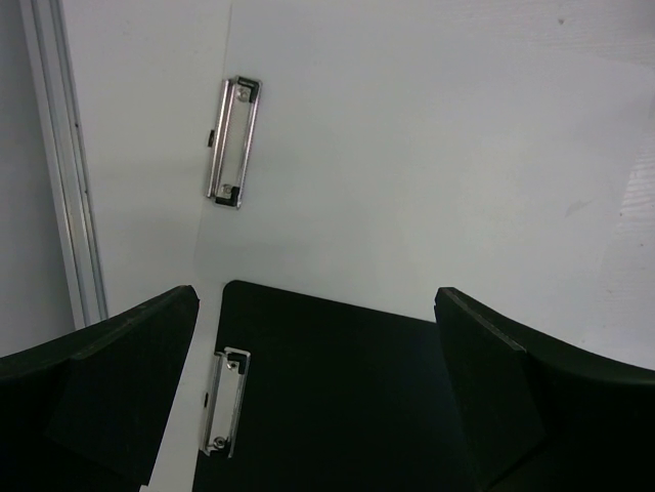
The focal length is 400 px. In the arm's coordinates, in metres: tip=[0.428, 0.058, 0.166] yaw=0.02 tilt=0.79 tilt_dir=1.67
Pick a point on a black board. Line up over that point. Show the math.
Black board: at (338, 400)
Going straight down, the gripper lands at: (339, 252)
Offset right in the picture ≈ -0.001 m
Offset up in the picture ≈ -0.121 m
Picture right, in the arm's axes = (cos(yaw), sin(yaw)) = (cos(0.02), sin(0.02)) = (1.000, 0.020)
Picture up, in the arm's axes = (-sin(yaw), cos(yaw)) = (-0.020, 1.000)
Move = offset right * picture right + offset up * picture up = -0.001 * (1.000, 0.020) + (-0.121) * (-0.020, 1.000) = (0.001, -0.121) m
Goal = tip + move = (0.428, 0.058) + (0.001, -0.121) = (0.429, -0.063) m
Distance to move = sqrt(0.001^2 + (-0.121)^2) = 0.121 m
Lined up to begin with (within 0.02 m)? 0.121 >= 0.02, so no
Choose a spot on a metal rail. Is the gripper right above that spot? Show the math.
Metal rail: at (67, 174)
Going straight down, the gripper lands at: (339, 252)
Offset right in the picture ≈ -0.223 m
Offset up in the picture ≈ 0.063 m
Picture right, in the arm's axes = (cos(yaw), sin(yaw)) = (cos(0.02), sin(0.02)) = (1.000, 0.020)
Picture up, in the arm's axes = (-sin(yaw), cos(yaw)) = (-0.020, 1.000)
Move = offset right * picture right + offset up * picture up = -0.223 * (1.000, 0.020) + 0.063 * (-0.020, 1.000) = (-0.224, 0.059) m
Goal = tip + move = (0.428, 0.058) + (-0.224, 0.059) = (0.204, 0.117) m
Distance to move = sqrt((-0.224)^2 + 0.059^2) = 0.232 m
Lined up (within 0.02 m)? 0.232 >= 0.02, so no
